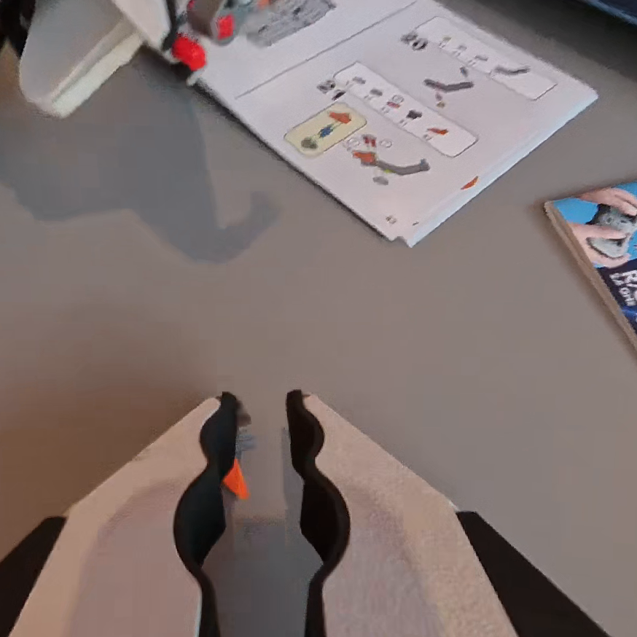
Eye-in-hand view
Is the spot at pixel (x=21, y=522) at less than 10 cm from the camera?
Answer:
No
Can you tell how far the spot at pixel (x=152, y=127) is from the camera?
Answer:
27.3 cm
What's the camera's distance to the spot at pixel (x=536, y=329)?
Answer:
21.8 cm
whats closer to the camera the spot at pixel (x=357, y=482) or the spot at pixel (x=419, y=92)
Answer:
The spot at pixel (x=357, y=482)
